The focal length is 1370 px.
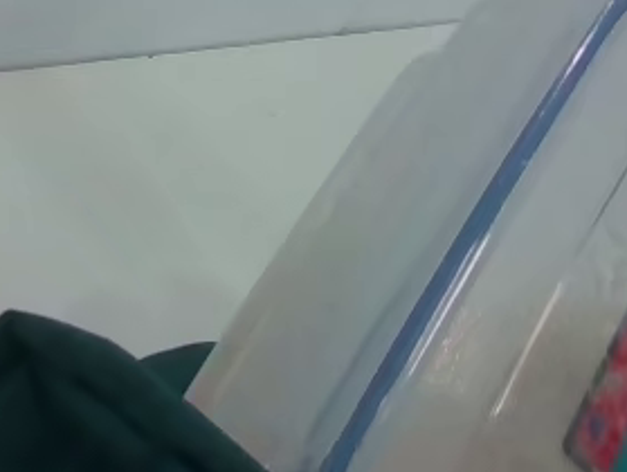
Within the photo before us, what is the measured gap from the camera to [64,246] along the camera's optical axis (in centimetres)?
51.5

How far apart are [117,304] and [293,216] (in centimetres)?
13.3

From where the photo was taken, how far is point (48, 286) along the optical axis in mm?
496

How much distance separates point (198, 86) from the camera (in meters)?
0.65

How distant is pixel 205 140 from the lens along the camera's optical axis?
622 millimetres

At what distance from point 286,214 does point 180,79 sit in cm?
8.5

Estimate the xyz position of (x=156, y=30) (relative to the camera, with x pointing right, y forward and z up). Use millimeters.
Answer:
(-72, 624, 94)

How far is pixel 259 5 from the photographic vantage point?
673 millimetres

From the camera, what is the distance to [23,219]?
513 millimetres

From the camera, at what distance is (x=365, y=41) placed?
0.79m

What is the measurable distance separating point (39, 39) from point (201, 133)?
0.305 ft

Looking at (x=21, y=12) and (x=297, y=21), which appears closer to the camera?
(x=21, y=12)

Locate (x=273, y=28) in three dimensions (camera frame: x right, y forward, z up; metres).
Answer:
(-0.021, 0.704, 0.107)

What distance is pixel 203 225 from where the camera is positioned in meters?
0.58

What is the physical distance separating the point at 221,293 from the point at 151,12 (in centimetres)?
13.9

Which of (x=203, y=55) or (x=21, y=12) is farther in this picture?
(x=203, y=55)

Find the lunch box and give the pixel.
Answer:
[596,398]
